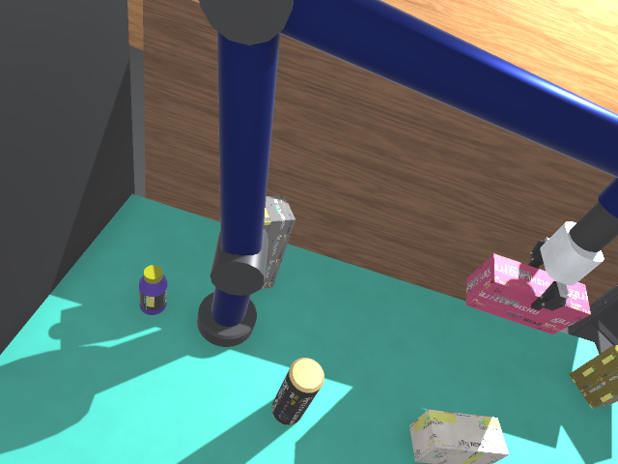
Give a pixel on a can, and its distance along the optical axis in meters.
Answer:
(297, 391), 0.583 meters

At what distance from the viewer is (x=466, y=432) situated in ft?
2.171

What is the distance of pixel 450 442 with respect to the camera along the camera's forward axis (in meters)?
0.643

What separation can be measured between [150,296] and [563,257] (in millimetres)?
655

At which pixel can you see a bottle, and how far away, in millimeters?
(153,290), 694 millimeters

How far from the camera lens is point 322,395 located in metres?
0.720

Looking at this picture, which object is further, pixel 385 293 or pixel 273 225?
pixel 385 293

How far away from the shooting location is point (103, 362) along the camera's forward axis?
662 mm

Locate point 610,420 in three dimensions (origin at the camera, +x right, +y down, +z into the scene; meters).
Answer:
(0.620, 0.388, 0.846)

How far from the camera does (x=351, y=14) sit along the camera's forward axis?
369 mm

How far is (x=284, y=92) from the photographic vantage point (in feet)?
2.690

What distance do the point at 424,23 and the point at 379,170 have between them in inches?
20.17

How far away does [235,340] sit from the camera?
72.3cm

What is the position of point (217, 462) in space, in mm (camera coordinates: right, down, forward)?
(-134, 339, 607)

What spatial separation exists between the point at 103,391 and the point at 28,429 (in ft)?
0.331

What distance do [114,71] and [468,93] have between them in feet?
1.891

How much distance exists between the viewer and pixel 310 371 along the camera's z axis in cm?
59.9

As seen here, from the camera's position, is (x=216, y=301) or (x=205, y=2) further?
(x=216, y=301)

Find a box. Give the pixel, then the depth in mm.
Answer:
(518, 294), 669 mm

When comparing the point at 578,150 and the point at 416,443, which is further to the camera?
the point at 416,443
